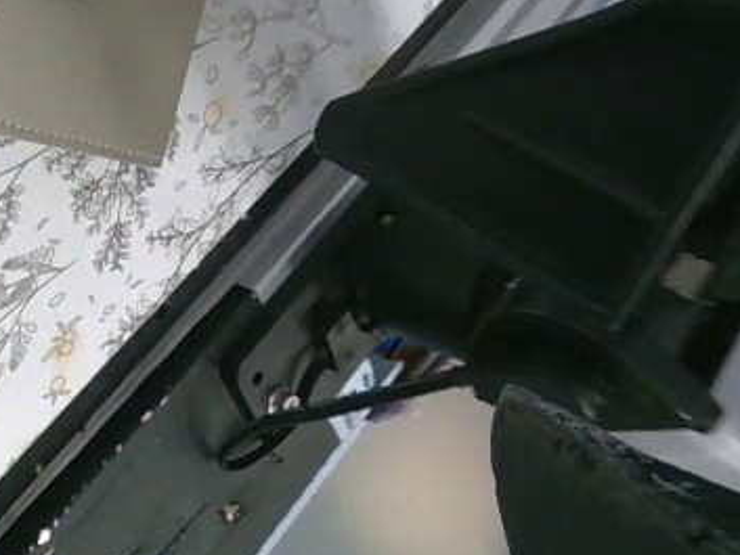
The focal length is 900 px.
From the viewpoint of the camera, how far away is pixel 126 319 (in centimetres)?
31.2

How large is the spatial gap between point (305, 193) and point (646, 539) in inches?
11.43

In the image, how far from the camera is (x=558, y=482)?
0.121 metres

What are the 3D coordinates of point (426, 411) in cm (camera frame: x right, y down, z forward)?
(2.9, 7.6, 52.2)

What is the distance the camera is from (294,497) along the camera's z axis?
0.431 m

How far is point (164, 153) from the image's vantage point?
0.918ft

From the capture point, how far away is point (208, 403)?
360 millimetres

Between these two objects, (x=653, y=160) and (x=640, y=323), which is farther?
(x=640, y=323)

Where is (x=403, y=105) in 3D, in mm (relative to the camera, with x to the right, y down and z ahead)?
(6, -38, 205)

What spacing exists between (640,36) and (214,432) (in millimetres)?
243

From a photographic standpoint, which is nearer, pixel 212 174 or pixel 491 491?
pixel 212 174

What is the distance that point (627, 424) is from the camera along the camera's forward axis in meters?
0.343

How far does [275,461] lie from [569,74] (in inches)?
10.25

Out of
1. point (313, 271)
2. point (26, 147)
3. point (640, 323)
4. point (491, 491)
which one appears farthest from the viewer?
point (491, 491)

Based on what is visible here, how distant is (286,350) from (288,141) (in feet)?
0.288

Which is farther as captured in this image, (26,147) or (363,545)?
(363,545)

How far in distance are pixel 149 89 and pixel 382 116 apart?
94 mm

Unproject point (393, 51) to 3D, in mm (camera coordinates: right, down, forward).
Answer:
(8, -98, 397)

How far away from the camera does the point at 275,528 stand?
42.6cm

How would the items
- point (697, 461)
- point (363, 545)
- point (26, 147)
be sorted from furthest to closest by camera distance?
1. point (363, 545)
2. point (697, 461)
3. point (26, 147)

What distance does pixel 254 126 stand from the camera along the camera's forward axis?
0.337m

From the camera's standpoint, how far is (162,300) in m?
0.324

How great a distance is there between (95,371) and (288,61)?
0.450 ft
